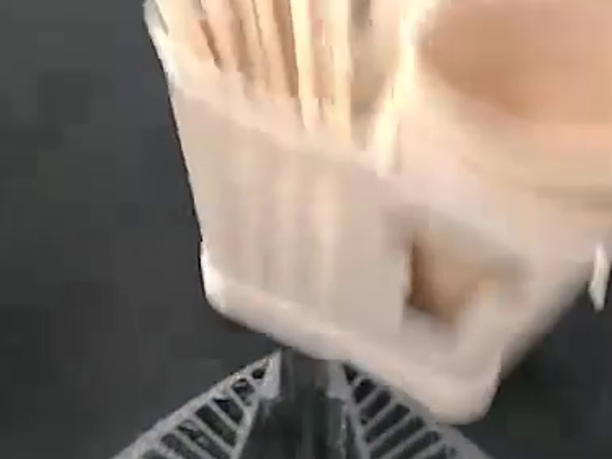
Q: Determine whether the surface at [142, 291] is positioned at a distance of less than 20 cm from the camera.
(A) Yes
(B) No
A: (B)
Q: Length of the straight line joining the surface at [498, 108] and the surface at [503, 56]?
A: 1.7 cm
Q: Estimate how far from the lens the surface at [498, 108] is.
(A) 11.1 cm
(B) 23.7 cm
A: (B)
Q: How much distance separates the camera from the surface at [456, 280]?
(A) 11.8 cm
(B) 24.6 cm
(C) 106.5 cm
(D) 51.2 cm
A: (B)
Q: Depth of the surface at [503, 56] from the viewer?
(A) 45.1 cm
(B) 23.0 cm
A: (B)
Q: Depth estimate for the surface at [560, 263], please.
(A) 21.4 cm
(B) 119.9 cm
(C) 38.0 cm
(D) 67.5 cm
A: (A)
